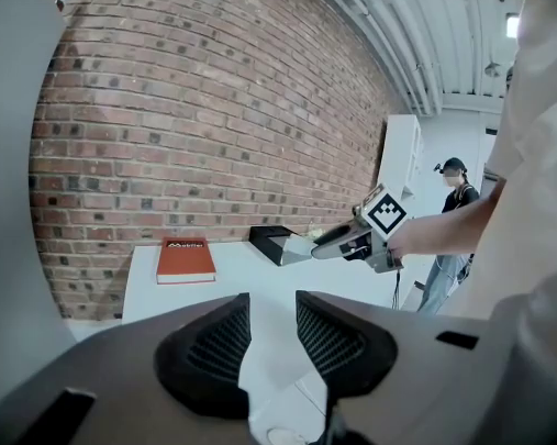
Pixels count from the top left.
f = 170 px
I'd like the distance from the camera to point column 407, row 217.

about 9.4 inches

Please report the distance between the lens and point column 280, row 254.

about 25.1 inches

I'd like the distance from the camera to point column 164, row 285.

about 15.4 inches

